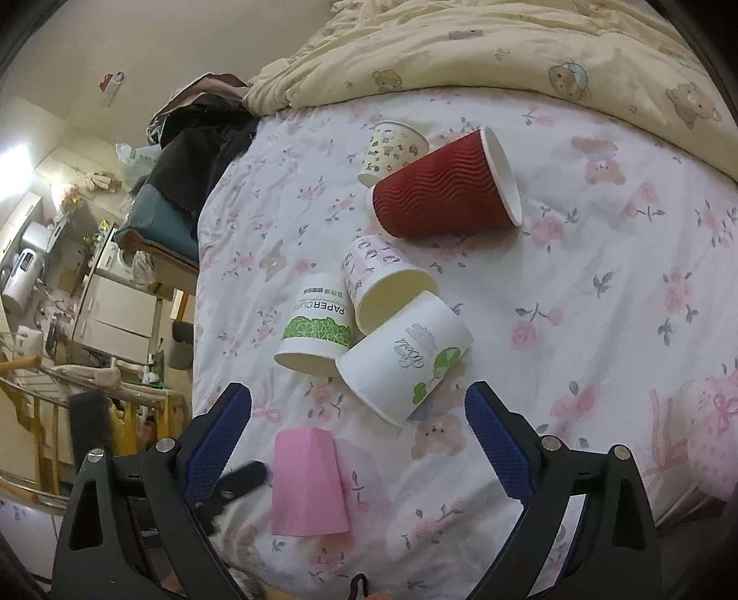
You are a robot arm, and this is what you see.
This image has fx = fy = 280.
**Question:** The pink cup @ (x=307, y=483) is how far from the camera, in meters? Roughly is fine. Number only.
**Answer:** 0.19

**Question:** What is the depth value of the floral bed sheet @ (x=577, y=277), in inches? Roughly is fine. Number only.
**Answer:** 7

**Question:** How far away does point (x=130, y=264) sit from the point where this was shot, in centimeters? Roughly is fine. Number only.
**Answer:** 217

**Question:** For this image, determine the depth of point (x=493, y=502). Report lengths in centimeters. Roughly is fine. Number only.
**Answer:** 14

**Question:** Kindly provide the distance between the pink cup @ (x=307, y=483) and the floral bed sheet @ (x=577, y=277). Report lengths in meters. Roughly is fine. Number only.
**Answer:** 0.26

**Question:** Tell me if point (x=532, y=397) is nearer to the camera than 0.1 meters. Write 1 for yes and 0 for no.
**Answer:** 0

